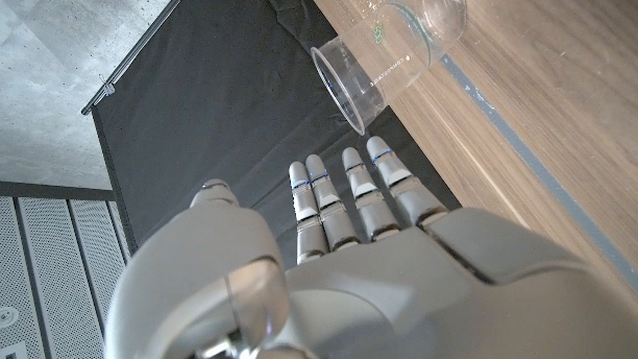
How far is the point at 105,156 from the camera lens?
82.9 cm

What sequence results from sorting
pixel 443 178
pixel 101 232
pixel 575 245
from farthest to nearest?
pixel 101 232 > pixel 443 178 > pixel 575 245

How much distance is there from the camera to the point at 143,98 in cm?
81.6

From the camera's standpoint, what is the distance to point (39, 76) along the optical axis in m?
0.83

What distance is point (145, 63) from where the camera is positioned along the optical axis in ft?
2.77

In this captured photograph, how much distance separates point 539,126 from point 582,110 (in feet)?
0.13

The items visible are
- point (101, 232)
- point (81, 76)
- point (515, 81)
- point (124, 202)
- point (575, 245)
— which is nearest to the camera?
point (515, 81)

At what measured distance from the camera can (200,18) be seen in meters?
0.79

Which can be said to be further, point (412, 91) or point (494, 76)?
point (412, 91)

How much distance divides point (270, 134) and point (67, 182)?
1439 millimetres

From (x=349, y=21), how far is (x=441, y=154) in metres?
0.30

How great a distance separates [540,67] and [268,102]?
0.56 meters

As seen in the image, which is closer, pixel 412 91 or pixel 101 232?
pixel 412 91

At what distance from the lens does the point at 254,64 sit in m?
0.68

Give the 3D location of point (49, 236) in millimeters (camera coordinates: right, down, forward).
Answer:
(-1357, 263, 1098)

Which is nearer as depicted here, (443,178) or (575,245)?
(575,245)

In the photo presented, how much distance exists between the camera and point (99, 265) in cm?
121.2

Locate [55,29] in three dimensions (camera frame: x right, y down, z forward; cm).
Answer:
(-89.5, -46.6, 76.3)

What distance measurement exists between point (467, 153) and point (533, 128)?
13.2cm

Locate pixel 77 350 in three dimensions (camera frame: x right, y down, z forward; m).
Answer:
(-1.087, 0.705, 0.972)

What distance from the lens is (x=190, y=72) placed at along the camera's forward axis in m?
0.76

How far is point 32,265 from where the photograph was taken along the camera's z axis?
99.3 centimetres

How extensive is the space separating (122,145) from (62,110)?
45.3cm
